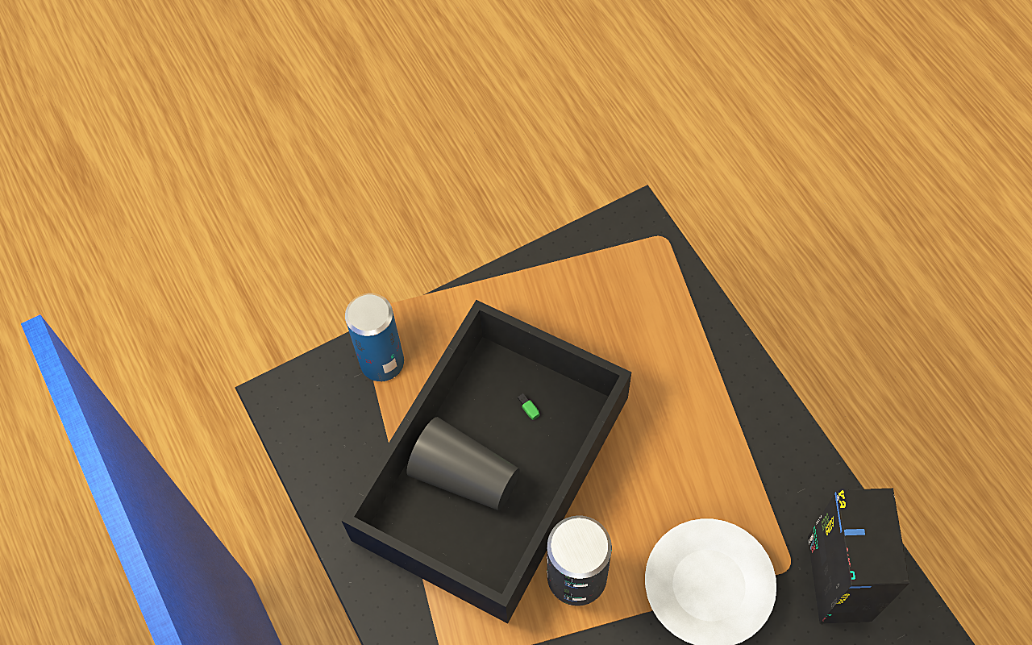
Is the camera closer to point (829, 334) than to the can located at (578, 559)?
no
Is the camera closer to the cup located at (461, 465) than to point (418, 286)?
yes
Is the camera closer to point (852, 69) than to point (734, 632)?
no
